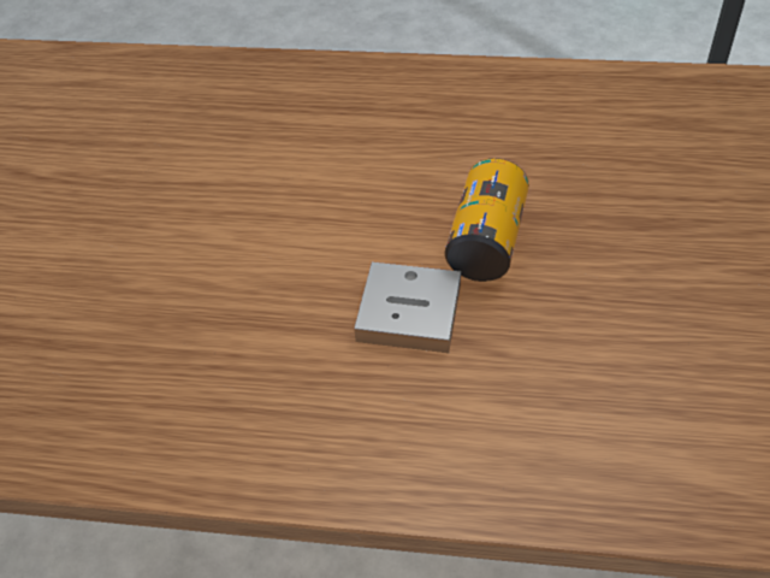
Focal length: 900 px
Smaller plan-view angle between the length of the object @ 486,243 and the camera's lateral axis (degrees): 75
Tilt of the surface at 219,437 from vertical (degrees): 90
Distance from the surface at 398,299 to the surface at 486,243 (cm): 10.0
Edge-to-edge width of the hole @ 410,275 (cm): 1.3
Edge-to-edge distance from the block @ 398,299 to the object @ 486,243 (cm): 0.5
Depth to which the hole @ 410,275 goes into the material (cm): 0.7
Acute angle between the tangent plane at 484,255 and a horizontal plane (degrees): 90
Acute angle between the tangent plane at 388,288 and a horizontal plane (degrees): 0
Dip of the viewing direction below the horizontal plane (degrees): 49
